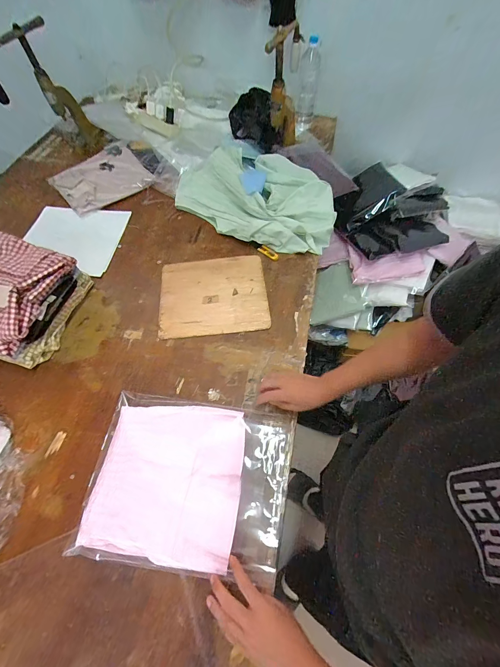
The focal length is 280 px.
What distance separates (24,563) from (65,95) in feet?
4.342

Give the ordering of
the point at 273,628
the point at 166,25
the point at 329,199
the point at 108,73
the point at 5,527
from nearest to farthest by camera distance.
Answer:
the point at 273,628 → the point at 5,527 → the point at 329,199 → the point at 166,25 → the point at 108,73

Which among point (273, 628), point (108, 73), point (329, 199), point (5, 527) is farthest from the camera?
point (108, 73)

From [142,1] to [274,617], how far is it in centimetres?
171.0

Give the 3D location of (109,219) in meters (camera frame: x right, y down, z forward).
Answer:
(-0.453, -0.366, 0.903)

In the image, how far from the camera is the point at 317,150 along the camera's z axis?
1.058m

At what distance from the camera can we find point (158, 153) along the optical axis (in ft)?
3.282

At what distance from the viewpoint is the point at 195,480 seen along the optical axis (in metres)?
0.527

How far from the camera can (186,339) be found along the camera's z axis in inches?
27.85

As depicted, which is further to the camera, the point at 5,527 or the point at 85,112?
the point at 85,112

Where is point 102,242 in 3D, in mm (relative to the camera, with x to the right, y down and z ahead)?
(-477, -295, 906)

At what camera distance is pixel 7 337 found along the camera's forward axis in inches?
22.90

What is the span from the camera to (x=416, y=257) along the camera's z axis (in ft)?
3.644

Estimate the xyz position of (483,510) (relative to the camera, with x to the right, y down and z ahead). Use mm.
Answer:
(173, 131, 208)

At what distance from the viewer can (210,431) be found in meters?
0.576

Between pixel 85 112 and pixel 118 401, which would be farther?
pixel 85 112

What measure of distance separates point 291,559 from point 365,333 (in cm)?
91.1

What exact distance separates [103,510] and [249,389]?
34.8cm

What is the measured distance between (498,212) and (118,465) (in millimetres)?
1768

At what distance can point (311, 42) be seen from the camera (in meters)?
0.848

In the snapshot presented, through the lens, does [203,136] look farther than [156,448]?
Yes

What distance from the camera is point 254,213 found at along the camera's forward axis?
2.796ft

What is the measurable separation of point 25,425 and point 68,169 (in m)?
0.876
